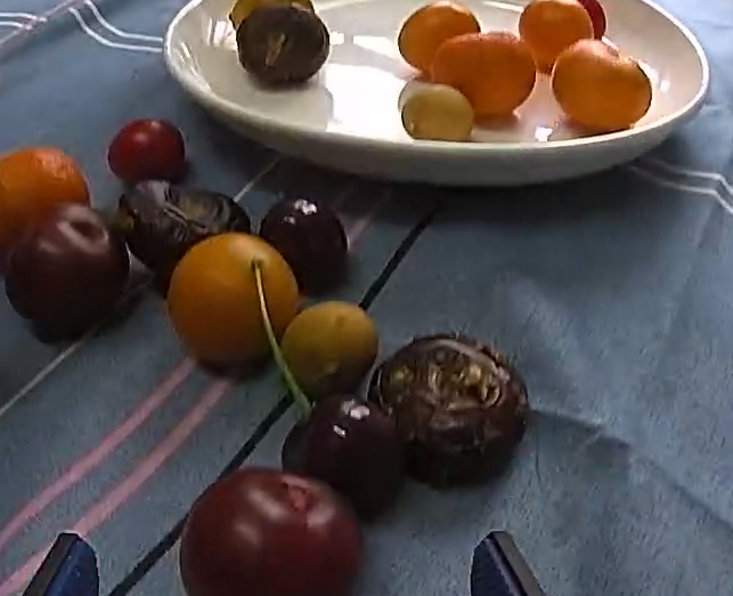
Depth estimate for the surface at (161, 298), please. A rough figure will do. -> I'd say 23 centimeters.
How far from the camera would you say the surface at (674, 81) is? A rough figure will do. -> Its depth is about 29 centimeters.
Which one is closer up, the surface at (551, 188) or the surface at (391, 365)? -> The surface at (391, 365).
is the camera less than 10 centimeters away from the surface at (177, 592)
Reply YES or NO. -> NO
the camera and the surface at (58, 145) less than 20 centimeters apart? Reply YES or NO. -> NO
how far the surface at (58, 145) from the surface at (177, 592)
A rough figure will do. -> 23 centimeters or so.
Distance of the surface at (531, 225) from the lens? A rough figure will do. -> Around 25 centimeters.
